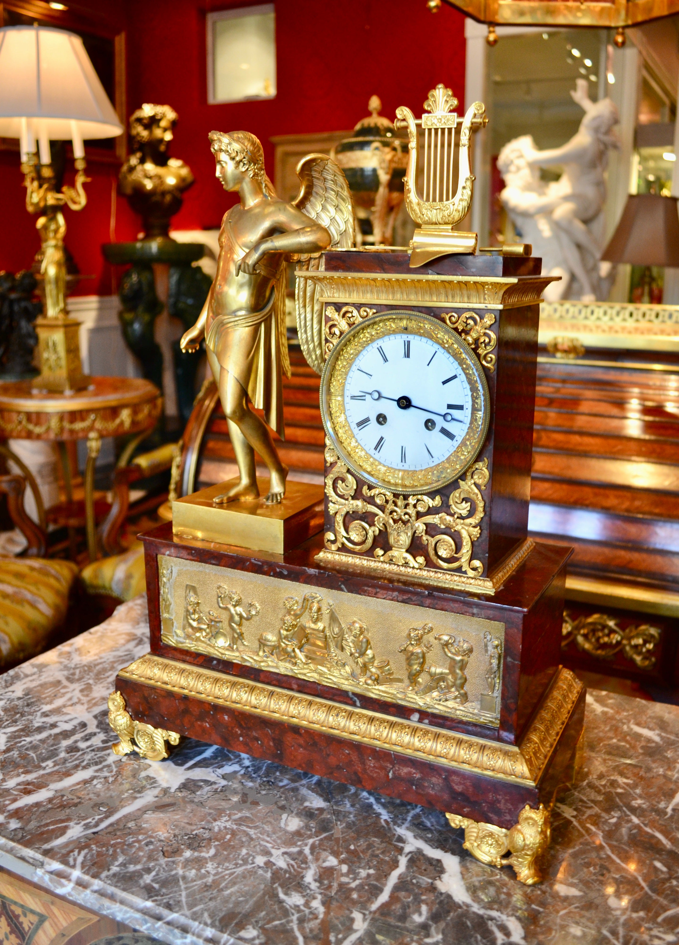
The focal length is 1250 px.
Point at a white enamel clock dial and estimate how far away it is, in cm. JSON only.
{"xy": [405, 401], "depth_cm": 104.8}
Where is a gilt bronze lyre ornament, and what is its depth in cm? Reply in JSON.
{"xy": [440, 174], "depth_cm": 104.0}
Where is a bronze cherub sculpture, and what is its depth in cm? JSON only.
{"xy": [263, 293], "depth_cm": 111.6}
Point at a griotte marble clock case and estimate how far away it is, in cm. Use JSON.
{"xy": [353, 714], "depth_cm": 109.6}
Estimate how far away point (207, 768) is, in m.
1.184
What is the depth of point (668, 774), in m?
1.161
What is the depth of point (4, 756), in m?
1.187
